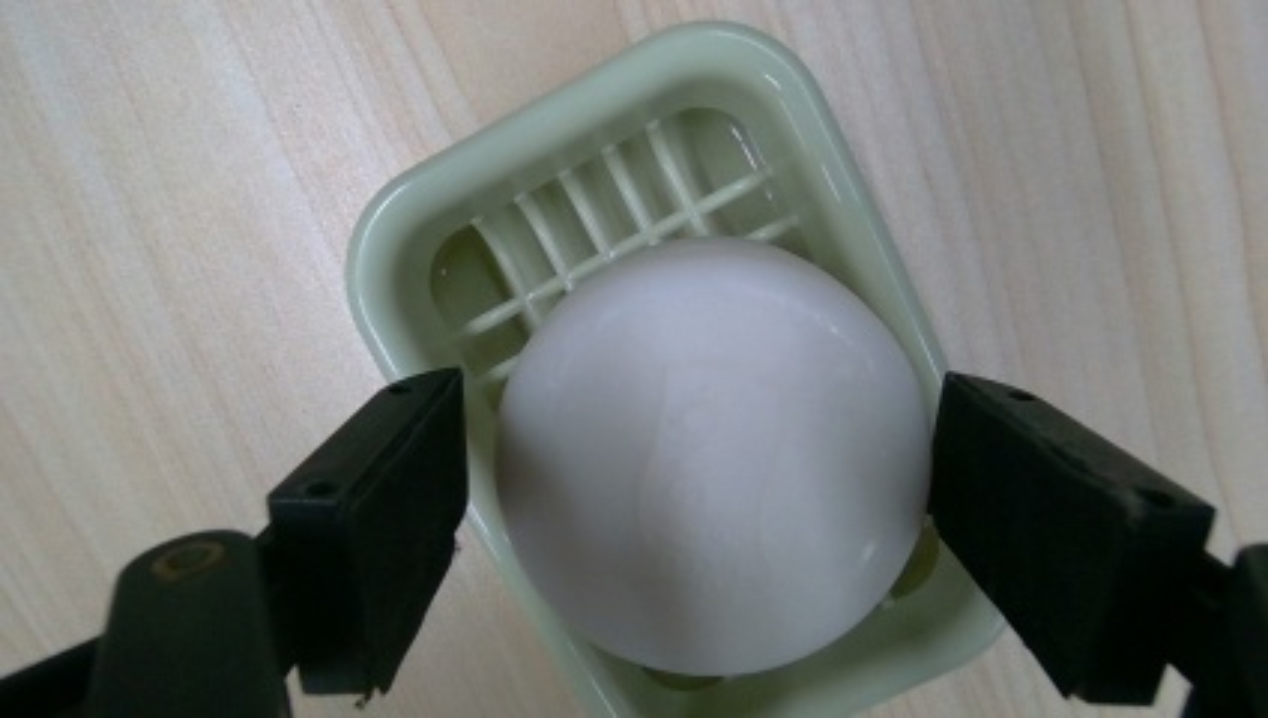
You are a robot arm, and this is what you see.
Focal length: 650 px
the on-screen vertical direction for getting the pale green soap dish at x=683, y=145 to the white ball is down
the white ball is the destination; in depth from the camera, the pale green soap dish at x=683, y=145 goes closer
